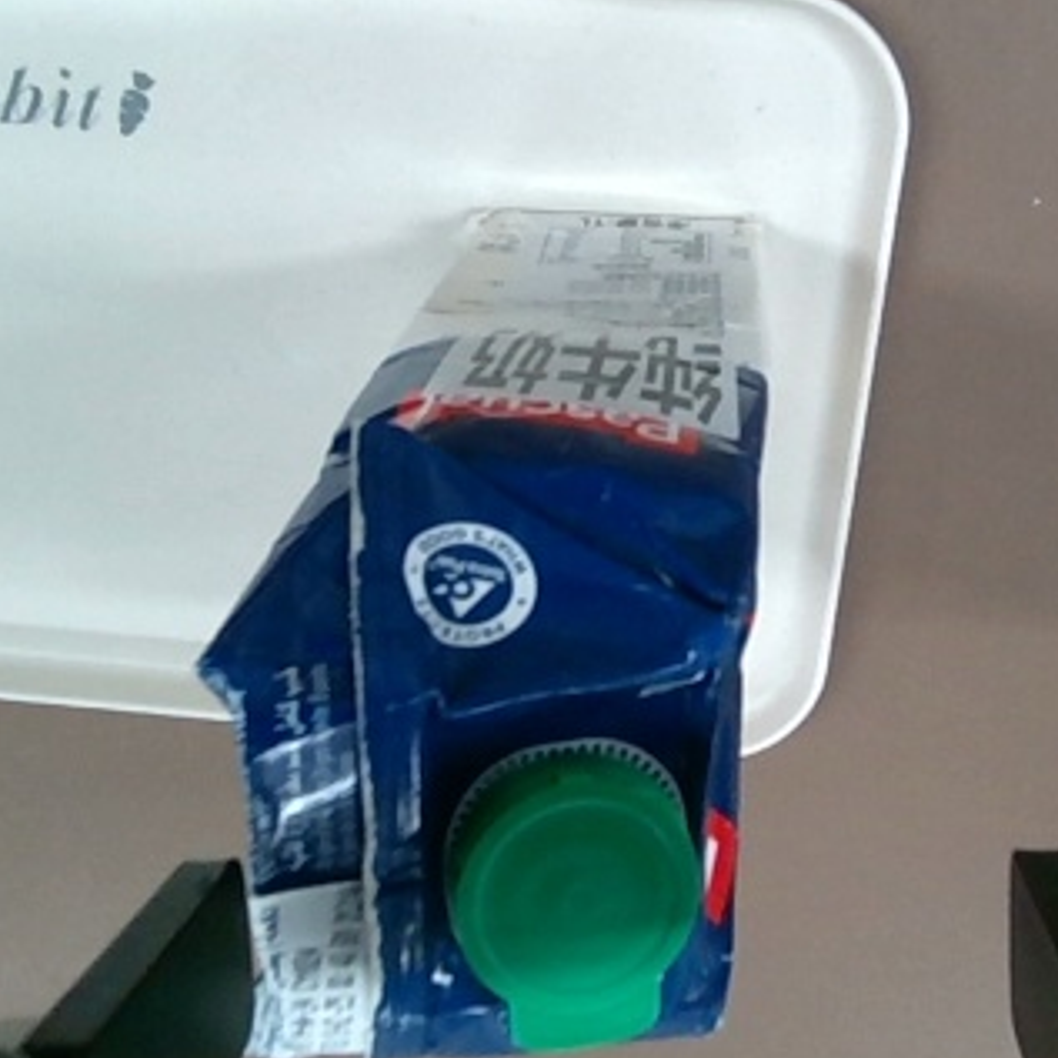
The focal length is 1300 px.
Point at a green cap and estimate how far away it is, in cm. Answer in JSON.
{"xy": [569, 852], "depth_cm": 15.1}
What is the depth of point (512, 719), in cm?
15.7
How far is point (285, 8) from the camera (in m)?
0.31
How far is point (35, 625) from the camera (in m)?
0.38
